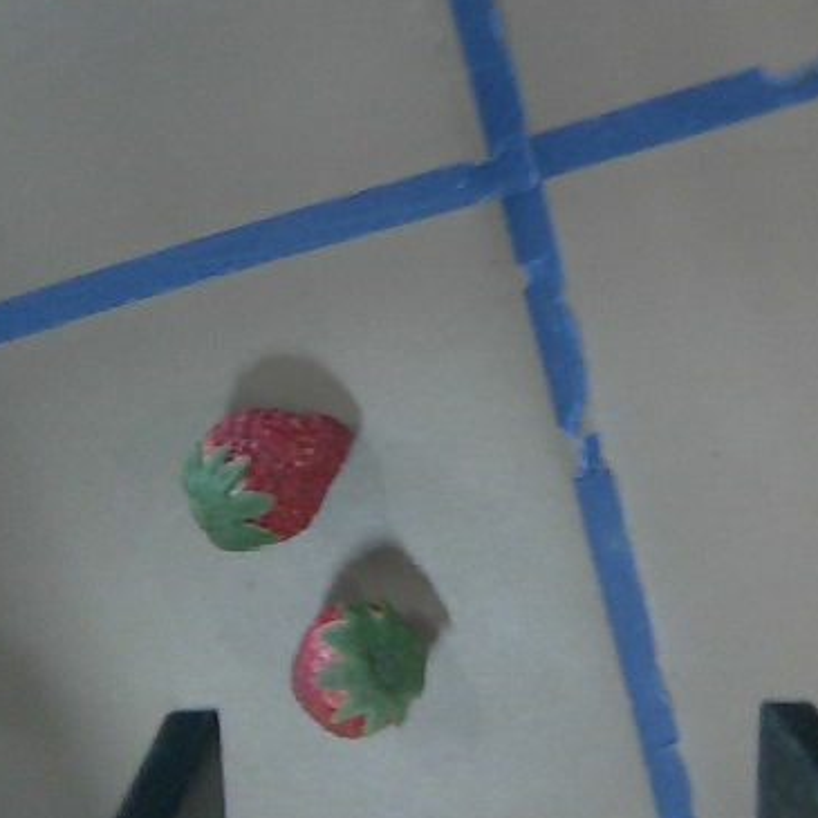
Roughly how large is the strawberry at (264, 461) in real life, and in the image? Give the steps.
Physical size ≈ 3.4 cm
Edge pixels: (222, 547), (289, 413)
Apparent size = √((289 - 222)² + (547 - 413)²) = 150 px
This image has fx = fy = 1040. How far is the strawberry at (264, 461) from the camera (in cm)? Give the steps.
Distance from the camera = focal length × physical size / apparent size = 1040 × 3.4 / 150 = 23.6 cm
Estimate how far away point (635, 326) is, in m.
0.234
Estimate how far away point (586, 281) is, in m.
0.233
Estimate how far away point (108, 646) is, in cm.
28.1
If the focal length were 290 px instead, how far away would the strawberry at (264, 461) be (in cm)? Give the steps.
Distance from the camera = focal length × physical size / apparent size = 290 × 3.4 / 150 = 6.6 cm
